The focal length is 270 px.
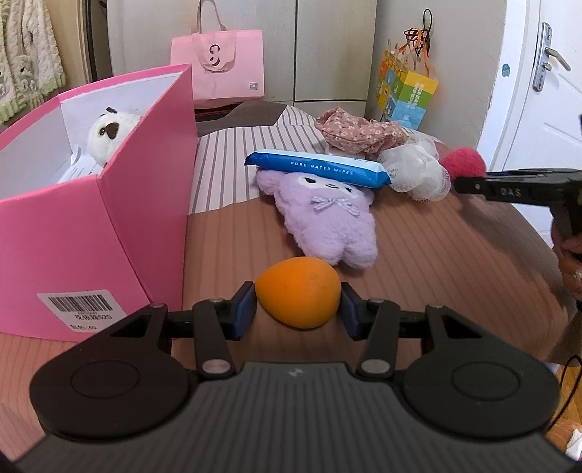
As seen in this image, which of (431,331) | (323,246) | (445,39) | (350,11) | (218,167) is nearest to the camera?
(431,331)

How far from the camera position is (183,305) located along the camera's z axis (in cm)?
15.7

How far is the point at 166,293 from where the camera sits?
128 mm

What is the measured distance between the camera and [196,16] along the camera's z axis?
2.263 feet

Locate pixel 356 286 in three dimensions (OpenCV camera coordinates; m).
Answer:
(0.042, 0.041, 0.177)

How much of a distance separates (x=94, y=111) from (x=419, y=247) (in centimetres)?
40.6

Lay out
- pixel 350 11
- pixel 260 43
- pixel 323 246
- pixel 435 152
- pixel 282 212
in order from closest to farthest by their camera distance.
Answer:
pixel 323 246, pixel 282 212, pixel 435 152, pixel 260 43, pixel 350 11

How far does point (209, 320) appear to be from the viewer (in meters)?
0.085

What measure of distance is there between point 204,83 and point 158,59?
240 millimetres

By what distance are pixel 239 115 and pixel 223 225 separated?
341 millimetres

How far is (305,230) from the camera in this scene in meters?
0.163

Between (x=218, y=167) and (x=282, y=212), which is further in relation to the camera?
(x=218, y=167)

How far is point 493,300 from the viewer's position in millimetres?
165

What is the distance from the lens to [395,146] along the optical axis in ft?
0.814

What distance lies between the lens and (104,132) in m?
0.213

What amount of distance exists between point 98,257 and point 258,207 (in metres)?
0.162

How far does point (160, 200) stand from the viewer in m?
0.135

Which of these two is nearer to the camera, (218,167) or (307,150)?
(218,167)

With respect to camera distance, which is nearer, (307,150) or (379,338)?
(379,338)

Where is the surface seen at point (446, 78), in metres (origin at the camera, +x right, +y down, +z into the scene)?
(0.446, -0.429, 0.620)

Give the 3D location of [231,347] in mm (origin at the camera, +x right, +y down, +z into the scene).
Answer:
(-35, 69, 139)

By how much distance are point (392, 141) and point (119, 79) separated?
0.329m

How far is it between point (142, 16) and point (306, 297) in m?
1.045
